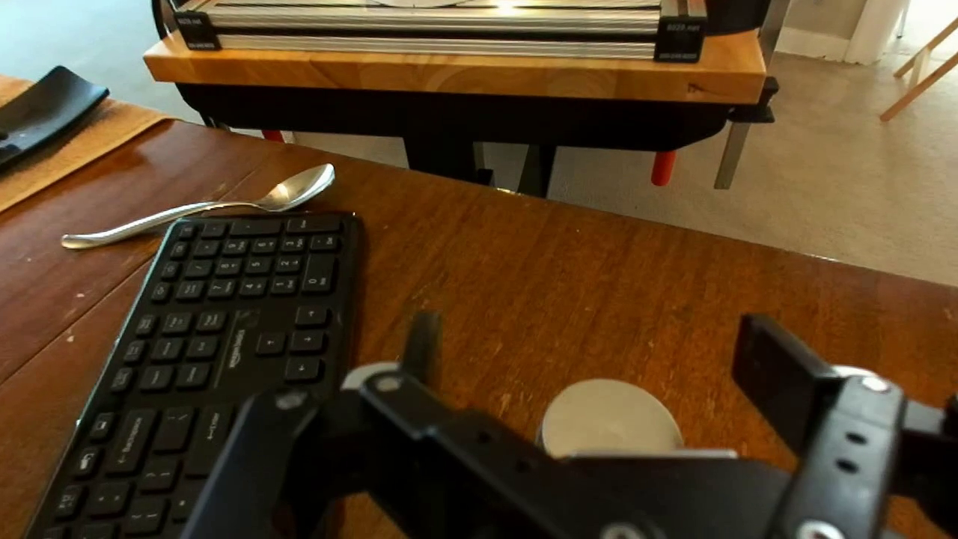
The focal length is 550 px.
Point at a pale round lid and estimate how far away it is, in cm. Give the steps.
Position in the image: (610, 419)
Edges: (542, 418), (671, 414)
Size in the image = sqrt((671 - 542)^2 + (418 - 414)^2) = 129 px
Physical size: about 4.1 cm
Distance = focal length * physical size / size in the image = 550 * 4.1 / 129 = 17.5 cm
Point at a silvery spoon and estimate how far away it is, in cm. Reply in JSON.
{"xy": [293, 190], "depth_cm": 42.2}
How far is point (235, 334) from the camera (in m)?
0.32
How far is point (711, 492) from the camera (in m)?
0.09
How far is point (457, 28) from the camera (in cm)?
49.7
